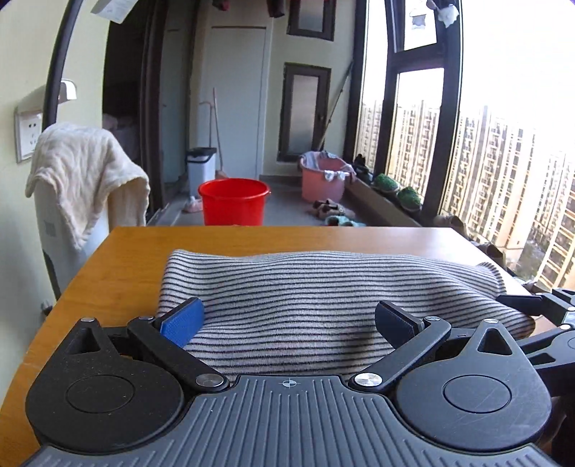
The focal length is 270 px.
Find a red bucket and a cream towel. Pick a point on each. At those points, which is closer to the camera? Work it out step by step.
Red bucket: at (232, 201), depth ≈ 112.7 cm
Cream towel: at (88, 171), depth ≈ 28.7 cm
Comparison: 28.7 < 112.7
Closer to the camera: cream towel
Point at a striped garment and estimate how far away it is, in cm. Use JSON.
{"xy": [272, 333], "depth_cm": 13.3}
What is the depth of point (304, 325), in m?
0.137
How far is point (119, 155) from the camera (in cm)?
31.6
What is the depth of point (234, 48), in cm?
191.5
